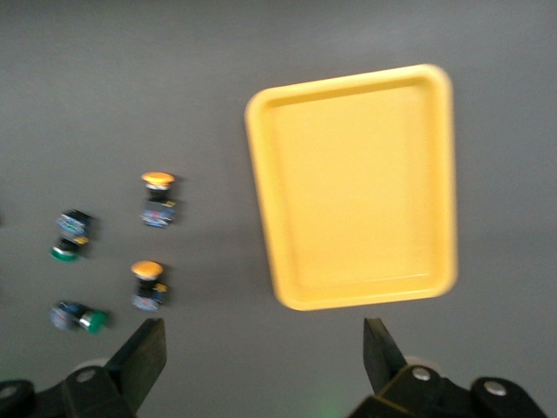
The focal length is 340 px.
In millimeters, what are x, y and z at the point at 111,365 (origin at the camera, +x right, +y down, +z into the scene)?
(-58, 54, 116)

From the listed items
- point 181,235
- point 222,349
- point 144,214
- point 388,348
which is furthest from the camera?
point 222,349

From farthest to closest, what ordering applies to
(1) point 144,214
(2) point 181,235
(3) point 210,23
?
(2) point 181,235, (1) point 144,214, (3) point 210,23

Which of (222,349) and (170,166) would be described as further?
(222,349)

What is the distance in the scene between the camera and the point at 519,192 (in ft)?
1.599

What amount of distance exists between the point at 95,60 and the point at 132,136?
0.115 metres

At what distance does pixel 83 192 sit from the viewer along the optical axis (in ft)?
1.766

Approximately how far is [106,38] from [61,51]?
0.070 meters

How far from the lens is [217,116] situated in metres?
0.491

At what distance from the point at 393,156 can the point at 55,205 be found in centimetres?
53.6

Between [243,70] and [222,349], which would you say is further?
[222,349]

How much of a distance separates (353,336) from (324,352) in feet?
0.193

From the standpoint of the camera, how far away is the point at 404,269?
530 mm

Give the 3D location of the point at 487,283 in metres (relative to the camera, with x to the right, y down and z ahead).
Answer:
(0.330, 0.118, 0.529)

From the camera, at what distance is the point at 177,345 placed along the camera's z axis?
1.980 ft

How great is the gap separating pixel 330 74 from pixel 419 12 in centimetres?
13.6

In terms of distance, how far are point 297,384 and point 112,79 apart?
585mm

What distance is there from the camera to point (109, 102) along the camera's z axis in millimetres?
497

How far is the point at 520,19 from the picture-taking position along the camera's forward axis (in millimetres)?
431

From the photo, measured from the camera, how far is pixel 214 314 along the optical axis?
1.899 feet

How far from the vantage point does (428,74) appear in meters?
0.434

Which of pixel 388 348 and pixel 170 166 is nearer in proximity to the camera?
pixel 388 348

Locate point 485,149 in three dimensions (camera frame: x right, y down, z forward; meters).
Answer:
(0.293, -0.084, 0.475)
